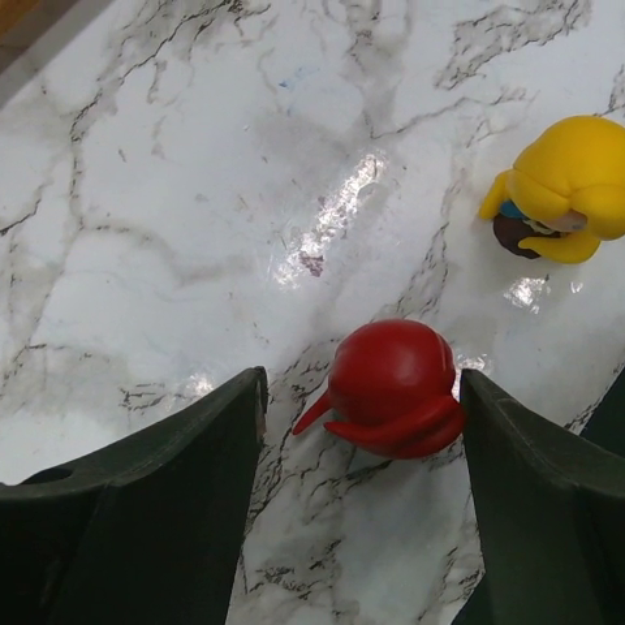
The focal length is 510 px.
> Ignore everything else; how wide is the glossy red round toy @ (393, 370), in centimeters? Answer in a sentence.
The glossy red round toy @ (393, 370) measures 3.4 cm across.
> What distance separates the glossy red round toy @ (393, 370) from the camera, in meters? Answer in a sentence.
Measured from the camera, the glossy red round toy @ (393, 370) is 0.123 m away.
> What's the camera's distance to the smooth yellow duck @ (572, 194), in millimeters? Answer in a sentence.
The smooth yellow duck @ (572, 194) lies at roughly 131 mm from the camera.
